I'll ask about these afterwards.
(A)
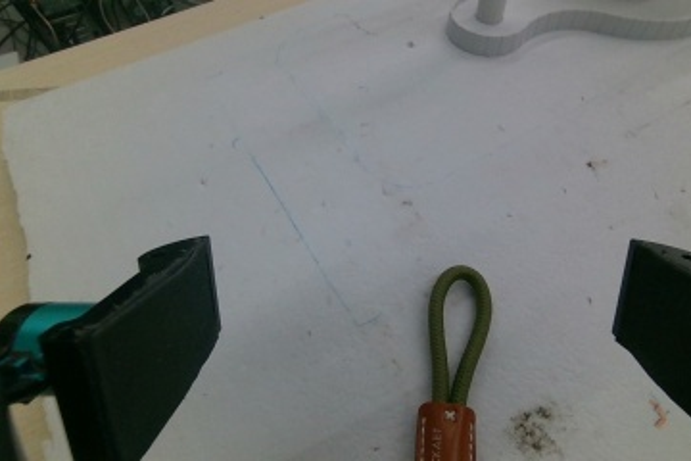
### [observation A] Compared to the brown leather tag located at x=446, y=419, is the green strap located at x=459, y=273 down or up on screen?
up

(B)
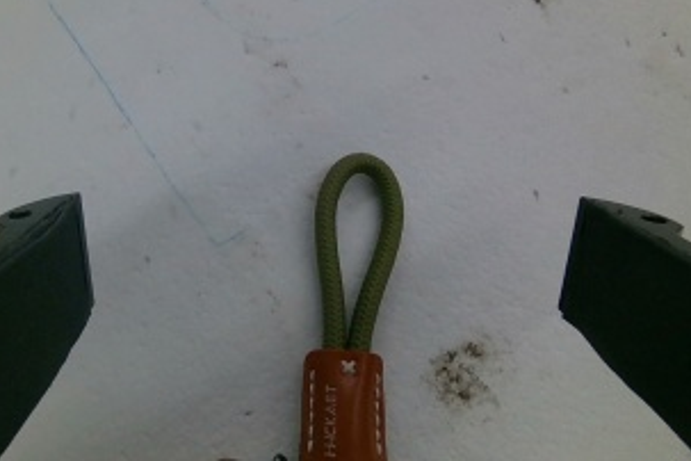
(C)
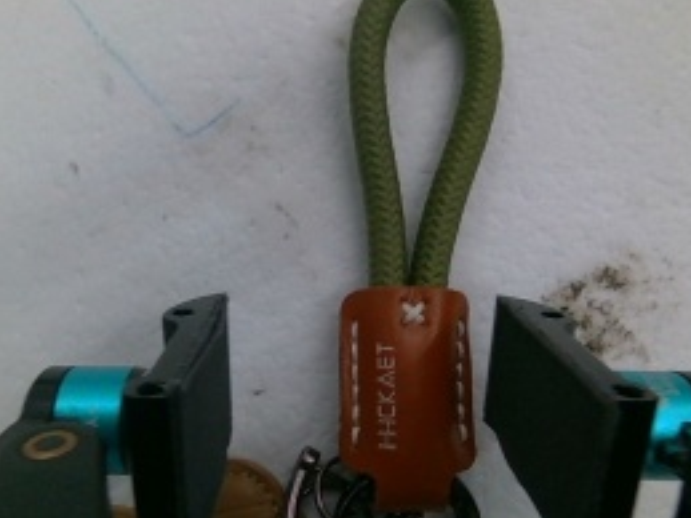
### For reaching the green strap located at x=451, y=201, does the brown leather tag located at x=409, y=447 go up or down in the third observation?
up

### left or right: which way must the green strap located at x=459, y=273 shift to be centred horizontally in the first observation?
left

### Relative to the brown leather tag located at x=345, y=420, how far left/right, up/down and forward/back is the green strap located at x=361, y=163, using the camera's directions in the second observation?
1.0 cm to the right, 7.3 cm up and 3.3 cm forward

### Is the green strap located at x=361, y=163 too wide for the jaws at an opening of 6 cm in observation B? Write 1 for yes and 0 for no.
0

